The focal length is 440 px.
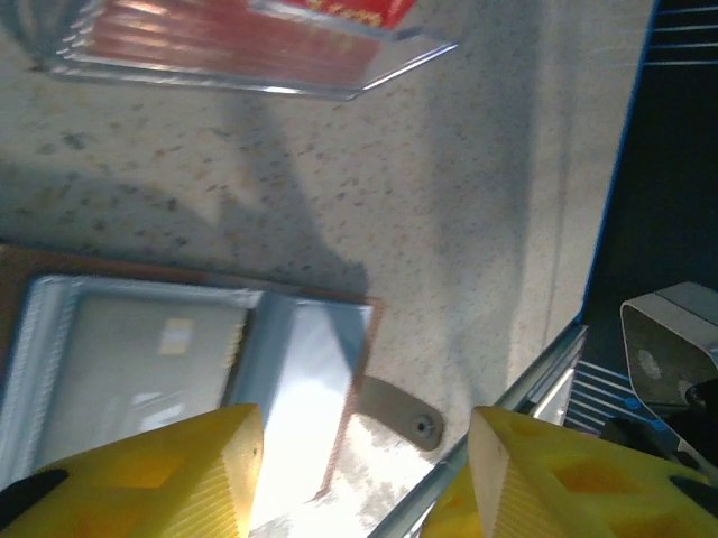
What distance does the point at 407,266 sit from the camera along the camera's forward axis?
0.23 m

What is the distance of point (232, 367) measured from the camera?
0.15 meters

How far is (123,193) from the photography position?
0.12 metres

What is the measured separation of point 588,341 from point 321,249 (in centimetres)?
62.0

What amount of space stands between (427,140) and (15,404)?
0.19m

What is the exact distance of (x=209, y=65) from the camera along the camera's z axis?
12.3cm

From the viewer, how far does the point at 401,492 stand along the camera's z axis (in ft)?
1.01

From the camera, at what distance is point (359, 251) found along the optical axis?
7.83 inches

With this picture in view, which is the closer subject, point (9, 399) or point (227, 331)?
point (9, 399)

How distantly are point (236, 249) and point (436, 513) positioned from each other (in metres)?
0.12

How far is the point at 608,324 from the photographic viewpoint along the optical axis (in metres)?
0.64

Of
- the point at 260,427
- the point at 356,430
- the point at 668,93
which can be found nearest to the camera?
the point at 260,427

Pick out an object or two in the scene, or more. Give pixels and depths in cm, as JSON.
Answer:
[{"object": "snap", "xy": [398, 413], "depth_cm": 21.5}]

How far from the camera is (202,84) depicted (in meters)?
0.12

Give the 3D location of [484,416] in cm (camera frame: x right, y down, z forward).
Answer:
(2.4, 2.8, 8.3)

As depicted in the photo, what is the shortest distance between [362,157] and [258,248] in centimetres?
6.1

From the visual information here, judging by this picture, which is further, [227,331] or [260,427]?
[227,331]

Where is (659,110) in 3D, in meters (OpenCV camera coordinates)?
(0.375, -0.198, 0.539)
